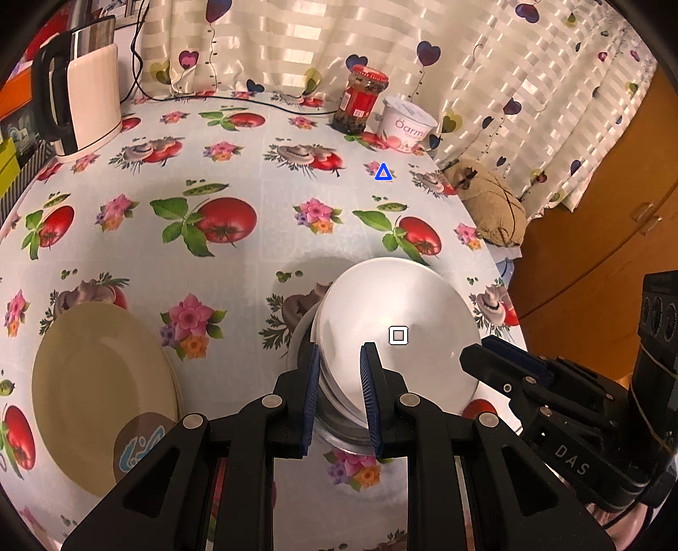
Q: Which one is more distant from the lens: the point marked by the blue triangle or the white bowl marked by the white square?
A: the point marked by the blue triangle
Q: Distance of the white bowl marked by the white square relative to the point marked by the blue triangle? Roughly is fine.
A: 12 inches
